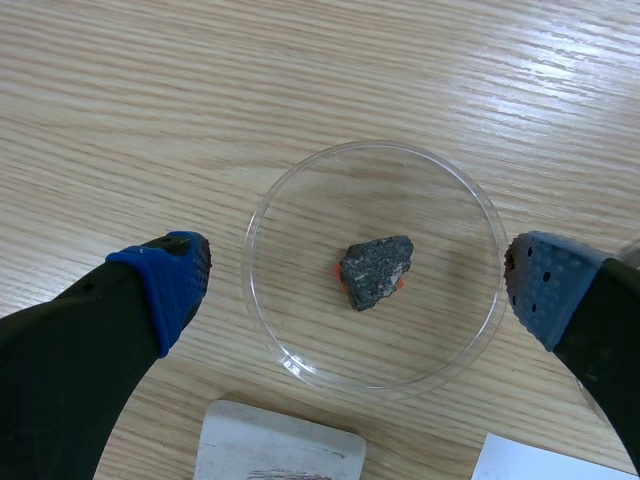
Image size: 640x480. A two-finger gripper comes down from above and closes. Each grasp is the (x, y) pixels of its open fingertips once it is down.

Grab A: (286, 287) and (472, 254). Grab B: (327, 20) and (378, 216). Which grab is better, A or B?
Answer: A

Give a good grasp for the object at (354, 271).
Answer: [[356, 222], [393, 317]]

